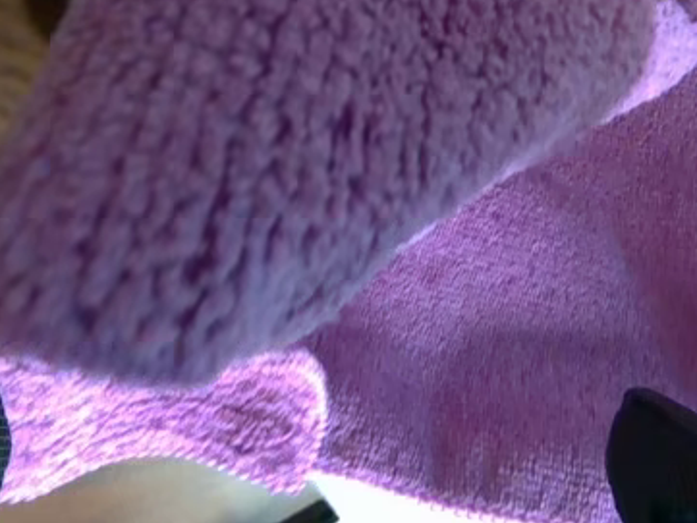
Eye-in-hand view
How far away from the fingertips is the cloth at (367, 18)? Close to 6.2 cm.
